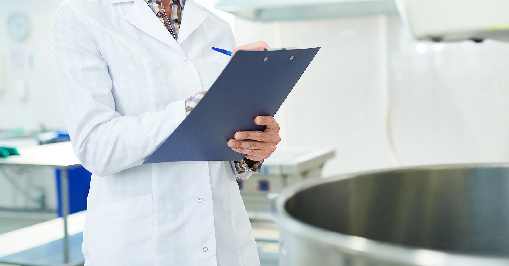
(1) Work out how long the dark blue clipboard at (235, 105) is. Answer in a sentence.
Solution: The object referred to as the dark blue clipboard at (235, 105) is roughly 13.8 in long.
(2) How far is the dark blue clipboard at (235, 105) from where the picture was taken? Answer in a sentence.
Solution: Relative to the camera, the dark blue clipboard at (235, 105) sits at a depth of 45.0 in.
